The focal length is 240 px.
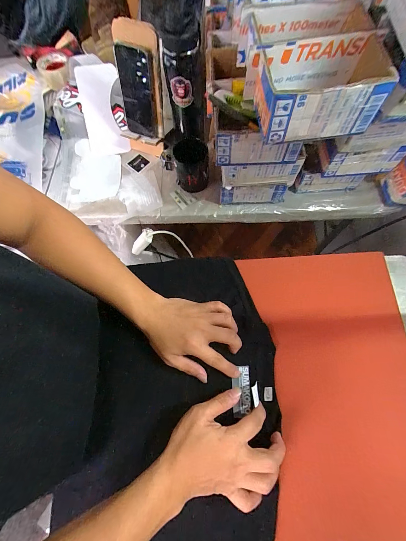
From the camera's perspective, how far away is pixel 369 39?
1.057 feet

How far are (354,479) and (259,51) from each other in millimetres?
584

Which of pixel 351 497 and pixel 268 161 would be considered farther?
pixel 268 161

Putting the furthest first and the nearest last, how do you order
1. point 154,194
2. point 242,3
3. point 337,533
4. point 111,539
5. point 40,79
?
1. point 40,79
2. point 154,194
3. point 242,3
4. point 337,533
5. point 111,539

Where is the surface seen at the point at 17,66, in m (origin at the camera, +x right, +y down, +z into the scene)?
(-0.572, -0.627, 0.771)

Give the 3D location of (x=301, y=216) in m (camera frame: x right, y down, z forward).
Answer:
(0.252, -0.138, 0.613)

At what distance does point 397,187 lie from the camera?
0.552 meters

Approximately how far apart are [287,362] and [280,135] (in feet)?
1.102

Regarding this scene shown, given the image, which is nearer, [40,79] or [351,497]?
[351,497]

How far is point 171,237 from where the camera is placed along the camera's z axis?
0.793m

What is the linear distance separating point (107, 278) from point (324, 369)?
0.353 meters

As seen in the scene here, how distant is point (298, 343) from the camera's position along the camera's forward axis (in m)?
0.372

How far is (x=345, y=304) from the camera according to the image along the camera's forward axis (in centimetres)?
38.6

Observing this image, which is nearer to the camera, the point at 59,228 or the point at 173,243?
the point at 59,228

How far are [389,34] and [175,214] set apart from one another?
0.464 meters

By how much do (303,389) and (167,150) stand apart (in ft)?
2.058

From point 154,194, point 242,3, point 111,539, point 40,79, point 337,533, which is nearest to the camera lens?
point 111,539

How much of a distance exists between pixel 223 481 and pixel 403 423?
270 millimetres

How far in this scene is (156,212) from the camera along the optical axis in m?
0.621

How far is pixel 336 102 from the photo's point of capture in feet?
0.991

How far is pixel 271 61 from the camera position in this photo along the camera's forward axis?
0.330 m

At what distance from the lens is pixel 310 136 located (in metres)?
0.347

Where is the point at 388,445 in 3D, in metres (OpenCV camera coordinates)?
(0.258, 0.245, 0.320)
